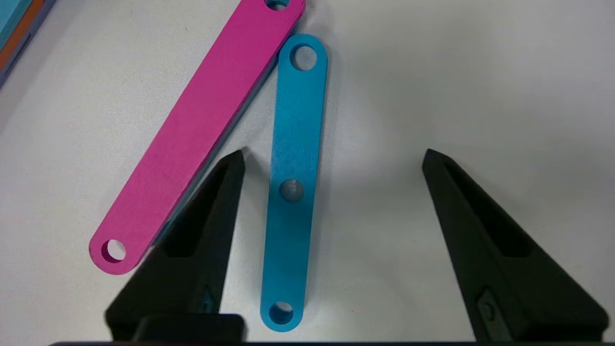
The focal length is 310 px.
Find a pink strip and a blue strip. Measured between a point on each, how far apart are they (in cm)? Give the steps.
Pink strip: pixel (257, 30), depth ≈ 10.6 cm
Blue strip: pixel (301, 84), depth ≈ 11.2 cm
Gap across the image ≈ 2.3 cm
Depth gap = 11.2 - 10.6 = 0.6 cm
Straight-line distance = sqrt(gap across the image^2 + depth gap^2) = sqrt(2.3^2 + 0.6^2) = 2.4 cm
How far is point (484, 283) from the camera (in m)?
0.081
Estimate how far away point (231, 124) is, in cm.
11.7
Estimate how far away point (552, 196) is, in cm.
12.5
